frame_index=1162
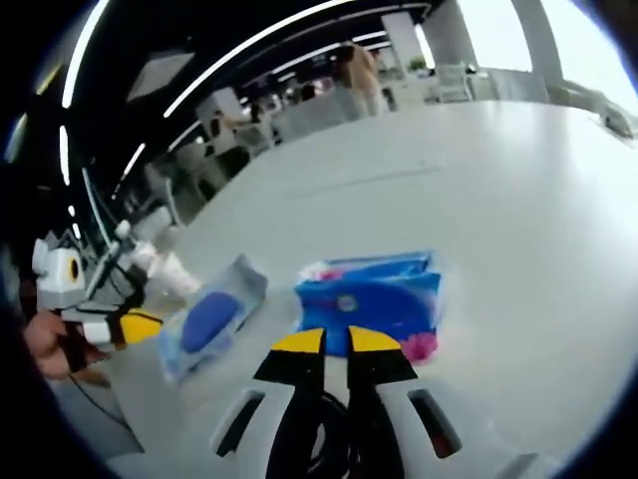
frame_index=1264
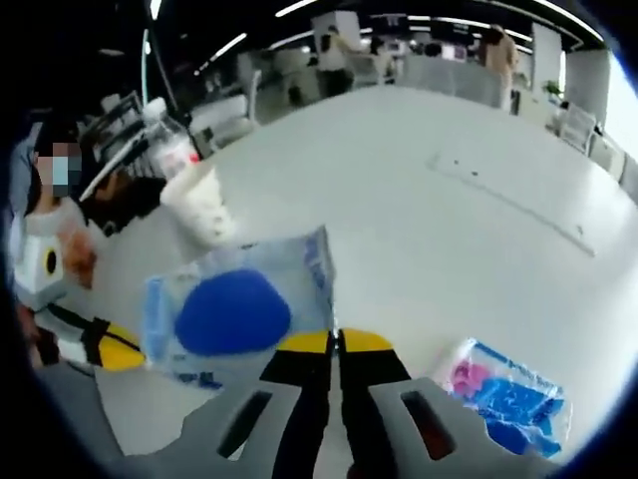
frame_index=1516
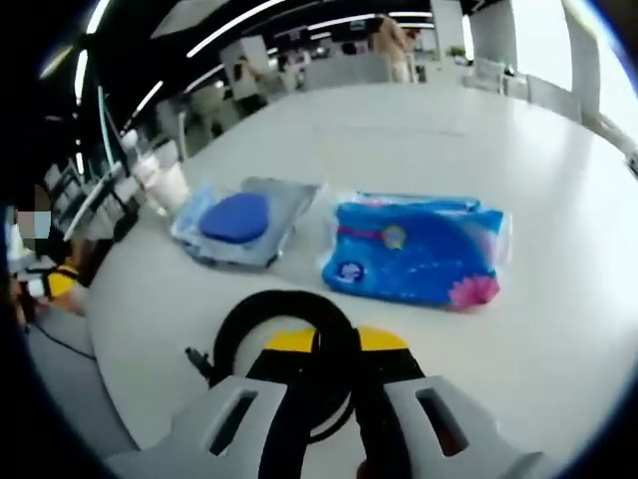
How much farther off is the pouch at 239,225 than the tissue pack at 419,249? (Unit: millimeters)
68 mm
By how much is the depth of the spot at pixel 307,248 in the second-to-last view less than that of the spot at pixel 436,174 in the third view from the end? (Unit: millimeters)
127 mm
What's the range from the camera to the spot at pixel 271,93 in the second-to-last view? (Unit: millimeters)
3208 mm
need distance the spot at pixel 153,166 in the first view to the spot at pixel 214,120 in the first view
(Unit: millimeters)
1587 mm
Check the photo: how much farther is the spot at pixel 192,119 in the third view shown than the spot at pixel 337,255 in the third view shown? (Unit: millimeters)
2751 mm
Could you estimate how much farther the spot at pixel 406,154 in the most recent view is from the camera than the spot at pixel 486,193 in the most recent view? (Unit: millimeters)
80 mm
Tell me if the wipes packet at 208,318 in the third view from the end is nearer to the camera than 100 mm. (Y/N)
N
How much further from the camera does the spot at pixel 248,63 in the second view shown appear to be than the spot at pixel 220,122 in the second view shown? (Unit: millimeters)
1176 mm
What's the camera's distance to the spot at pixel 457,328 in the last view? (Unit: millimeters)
108 mm
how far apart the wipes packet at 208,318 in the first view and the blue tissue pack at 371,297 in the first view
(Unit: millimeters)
211 mm
